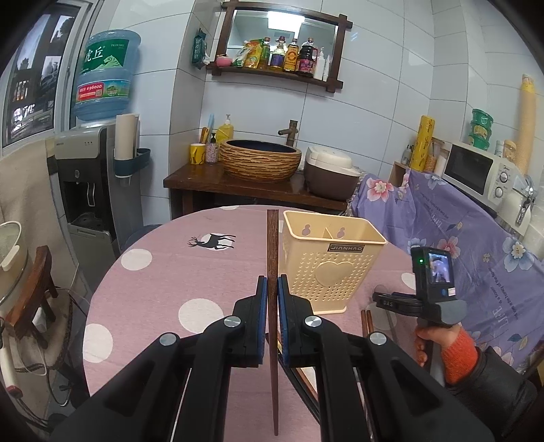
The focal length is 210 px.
The estimated depth of point 261,138 from the camera is 1141 mm.
Looking through the camera, point 202,390 is about 44 mm away.
From the viewpoint of this photo, point 163,116 is 700 mm away.
Of point 416,181 and point 242,258, the more remote from the camera is point 416,181.
The actual distance between point 242,258 and point 249,301 is close to 338 mm.
Relative to the camera, point 249,301 sits at a depth of 96 mm.
Seen from the camera, point 303,104 lies at a depth of 1045 mm.
distance from point 416,181 to point 163,116 is roughly 1334 mm
